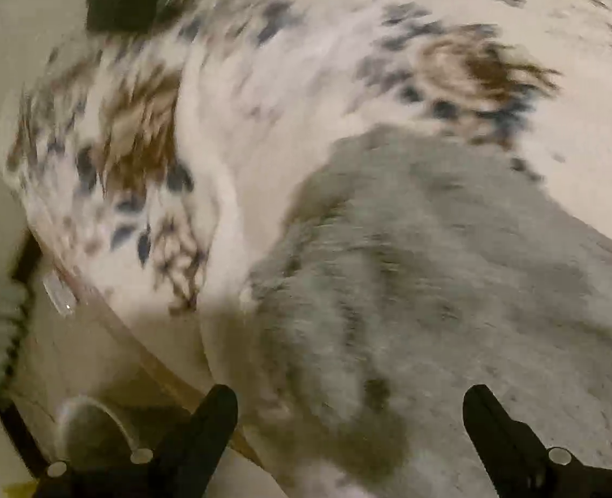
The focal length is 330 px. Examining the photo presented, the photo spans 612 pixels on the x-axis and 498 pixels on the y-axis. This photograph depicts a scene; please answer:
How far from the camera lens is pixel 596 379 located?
143 mm

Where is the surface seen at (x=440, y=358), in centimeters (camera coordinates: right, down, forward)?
(7.9, 6.3, 17.4)

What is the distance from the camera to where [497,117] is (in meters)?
0.227

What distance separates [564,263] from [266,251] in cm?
20.2

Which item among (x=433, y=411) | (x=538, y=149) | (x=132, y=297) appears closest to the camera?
(x=433, y=411)

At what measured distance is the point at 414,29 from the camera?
0.908 feet

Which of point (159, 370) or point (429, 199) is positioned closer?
point (429, 199)

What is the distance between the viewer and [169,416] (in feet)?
2.103

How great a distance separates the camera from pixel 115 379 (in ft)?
2.294

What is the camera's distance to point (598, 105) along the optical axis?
212 millimetres

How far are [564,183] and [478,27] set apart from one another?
21.3 centimetres

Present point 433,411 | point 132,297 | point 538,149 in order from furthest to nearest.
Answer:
point 132,297 → point 538,149 → point 433,411

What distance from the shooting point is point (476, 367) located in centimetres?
16.7

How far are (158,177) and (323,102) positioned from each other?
6.67 inches

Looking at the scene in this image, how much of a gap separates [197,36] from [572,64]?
0.418 m

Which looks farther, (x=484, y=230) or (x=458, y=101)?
(x=458, y=101)

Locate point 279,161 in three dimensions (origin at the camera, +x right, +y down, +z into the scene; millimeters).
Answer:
(-22, -67, 246)

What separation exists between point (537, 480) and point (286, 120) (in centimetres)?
27.2

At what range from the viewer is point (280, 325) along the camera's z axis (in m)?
0.206

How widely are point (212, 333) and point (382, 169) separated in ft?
0.524

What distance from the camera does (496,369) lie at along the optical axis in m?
0.164

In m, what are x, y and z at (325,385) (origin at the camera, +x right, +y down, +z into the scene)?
(0.011, 0.083, 0.188)

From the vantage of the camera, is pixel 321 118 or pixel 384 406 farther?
pixel 321 118
